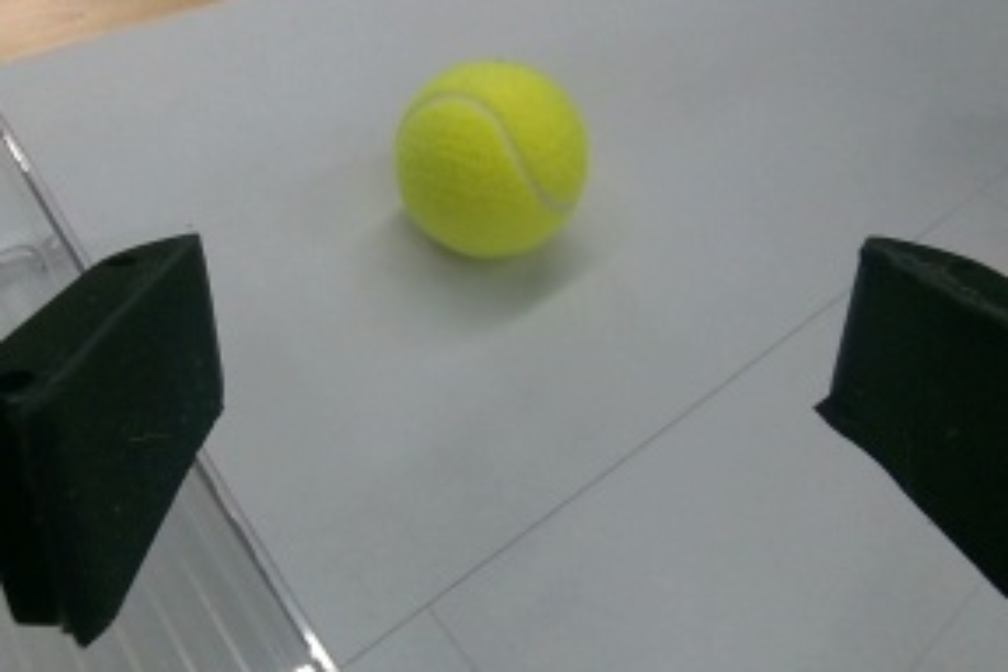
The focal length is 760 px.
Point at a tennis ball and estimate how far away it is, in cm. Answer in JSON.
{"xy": [491, 138], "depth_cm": 23.4}
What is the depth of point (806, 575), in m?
0.214
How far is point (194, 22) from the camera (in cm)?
35.8
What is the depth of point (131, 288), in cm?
8.3
